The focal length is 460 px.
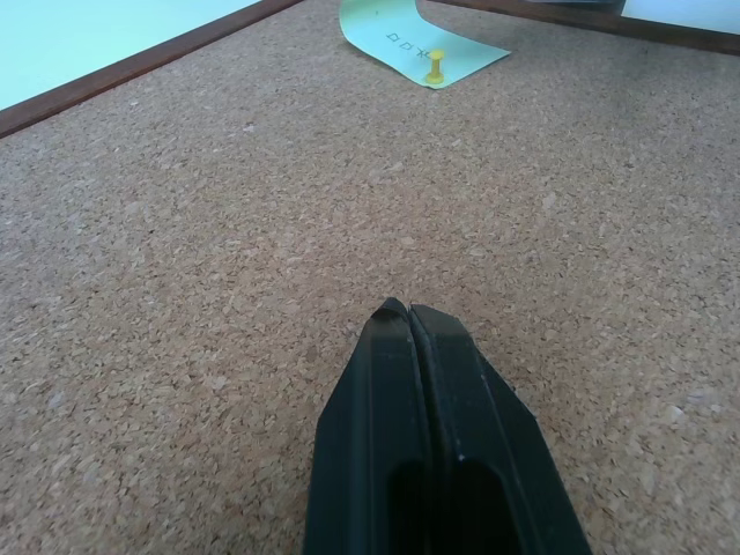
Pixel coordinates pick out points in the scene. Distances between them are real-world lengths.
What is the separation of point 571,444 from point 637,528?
0.017 m

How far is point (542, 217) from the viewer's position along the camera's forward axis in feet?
0.436

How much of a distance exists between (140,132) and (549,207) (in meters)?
0.150

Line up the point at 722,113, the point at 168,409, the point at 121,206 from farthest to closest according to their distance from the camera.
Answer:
1. the point at 722,113
2. the point at 121,206
3. the point at 168,409

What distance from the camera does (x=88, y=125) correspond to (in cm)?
17.7

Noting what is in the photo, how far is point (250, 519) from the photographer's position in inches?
3.21

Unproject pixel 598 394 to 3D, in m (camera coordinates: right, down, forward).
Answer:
(0.048, 0.024, 0.096)

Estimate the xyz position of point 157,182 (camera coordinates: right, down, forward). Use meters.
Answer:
(-0.070, -0.033, 0.150)

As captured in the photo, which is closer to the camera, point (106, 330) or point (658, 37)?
point (106, 330)

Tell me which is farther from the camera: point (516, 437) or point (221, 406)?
point (221, 406)

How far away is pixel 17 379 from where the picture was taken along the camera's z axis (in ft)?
0.335

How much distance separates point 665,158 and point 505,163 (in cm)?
5.3

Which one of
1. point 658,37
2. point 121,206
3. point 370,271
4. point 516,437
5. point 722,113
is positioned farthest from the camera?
point 658,37

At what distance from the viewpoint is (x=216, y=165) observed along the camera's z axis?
15.5 centimetres

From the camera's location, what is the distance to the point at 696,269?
0.387 ft

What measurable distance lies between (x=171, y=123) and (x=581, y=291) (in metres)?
0.158

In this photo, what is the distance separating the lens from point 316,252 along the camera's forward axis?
0.126 meters

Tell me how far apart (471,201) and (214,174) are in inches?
3.34

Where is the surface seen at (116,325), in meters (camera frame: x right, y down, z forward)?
(-0.062, 0.011, 0.111)

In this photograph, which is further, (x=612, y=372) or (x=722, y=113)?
(x=722, y=113)

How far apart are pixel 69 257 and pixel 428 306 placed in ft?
0.335

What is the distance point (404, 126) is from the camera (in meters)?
0.168

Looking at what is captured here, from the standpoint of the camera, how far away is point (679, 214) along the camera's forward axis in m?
0.132
